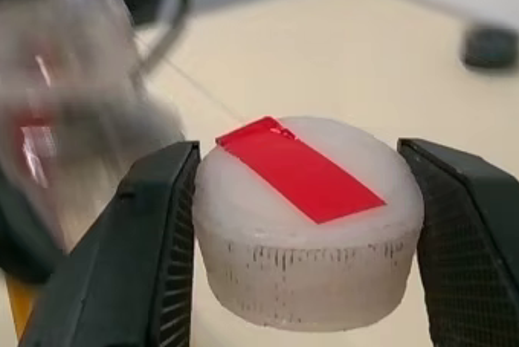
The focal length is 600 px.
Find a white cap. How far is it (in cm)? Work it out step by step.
Position in the image: (306, 240)
Endpoints: (195, 221), (420, 227)
Apparent size = sqrt((420 - 195)^2 + (227 - 221)^2) = 225 px
Real size ≈ 3.2 cm
Depth = focal length * real size / apparent size = 600 * 3.2 / 225 = 8.5 cm
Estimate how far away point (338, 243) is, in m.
0.079
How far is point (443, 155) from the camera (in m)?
0.092
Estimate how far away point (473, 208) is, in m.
0.075
